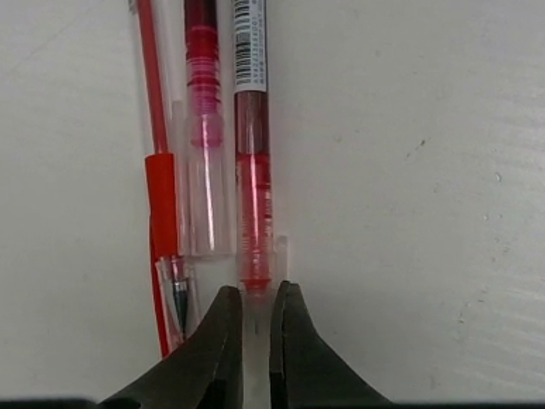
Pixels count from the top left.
Check: the spot at pixel 352,172 nearer than 20 cm to camera? Answer: Yep
Check: the spot at pixel 224,258 nearer than 35 cm to camera? Answer: Yep
Check: the spot at pixel 147,318 nearer than 10 cm to camera? Answer: Nope
Check: the spot at pixel 428,151 nearer than 19 cm to camera? Answer: Yep
Check: the spot at pixel 428,45 nearer than 8 cm to camera? Answer: Nope
Check: the spot at pixel 517,277 nearer than 10 cm to camera? Answer: Nope
